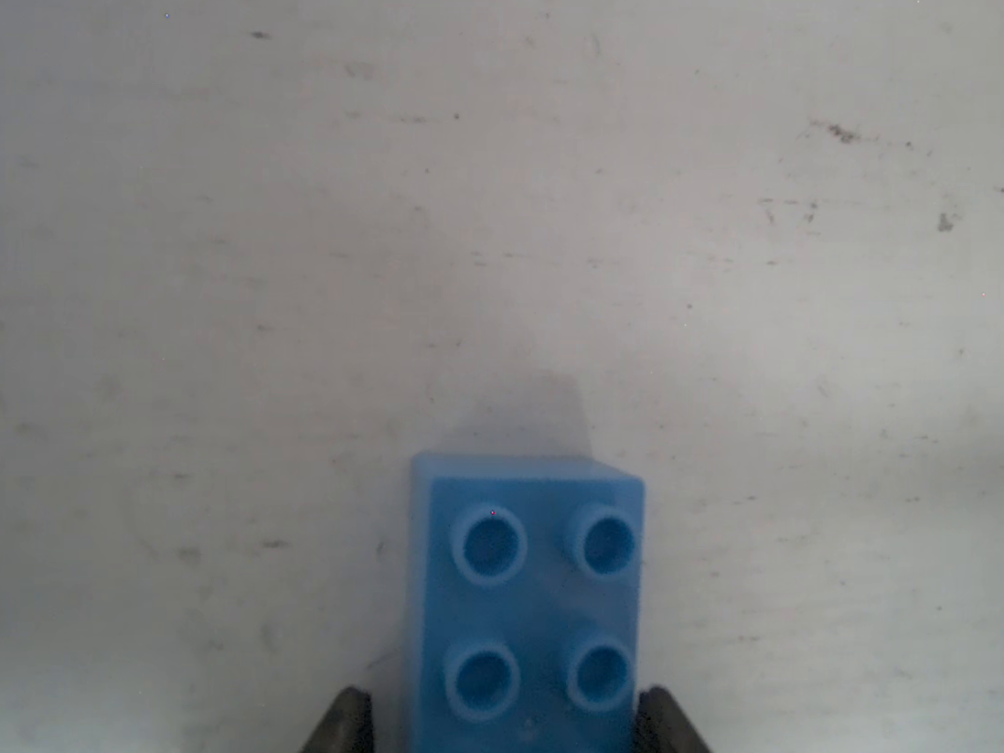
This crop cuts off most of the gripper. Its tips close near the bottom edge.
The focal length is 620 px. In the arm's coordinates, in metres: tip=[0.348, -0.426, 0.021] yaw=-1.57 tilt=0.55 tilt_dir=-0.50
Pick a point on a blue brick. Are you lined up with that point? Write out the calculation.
Blue brick: pixel (524, 527)
Where the gripper would land: (499, 716)
Gap right in the picture ≈ -0.001 m
Gap up in the picture ≈ 0.030 m
Picture right, in the arm's axes = (cos(yaw), sin(yaw)) = (cos(-1.57), sin(-1.57)) = (0.001, -1.000)
Picture up, in the arm's axes = (-sin(yaw), cos(yaw)) = (1.000, 0.001)
Move = gap right × picture right + gap up × picture up = -0.001 × (0.001, -1.000) + 0.030 × (1.000, 0.001) = (0.030, 0.001) m
New position = tip + move = (0.348, -0.426) + (0.030, 0.001) = (0.378, -0.425) m
Distance to move = √(0.030² + 0.001²) = 0.030 m
Lined up (within 0.02 m)? 0.030 ≥ 0.02, so no
